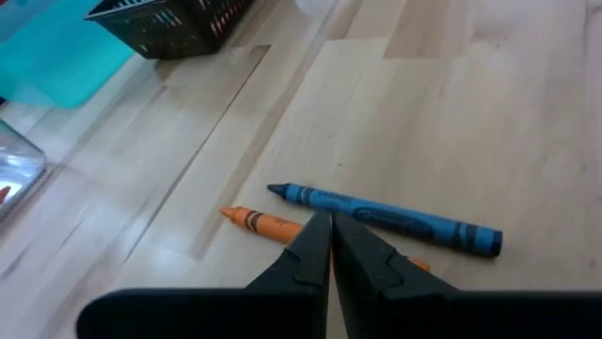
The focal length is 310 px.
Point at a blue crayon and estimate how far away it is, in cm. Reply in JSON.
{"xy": [475, 239], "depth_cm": 9.6}
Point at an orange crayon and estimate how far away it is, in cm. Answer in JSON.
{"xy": [277, 229], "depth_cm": 12.3}
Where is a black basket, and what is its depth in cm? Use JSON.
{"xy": [170, 28], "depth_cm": 22.7}
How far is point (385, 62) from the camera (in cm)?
16.8
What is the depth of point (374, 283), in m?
0.062
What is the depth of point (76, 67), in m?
0.268
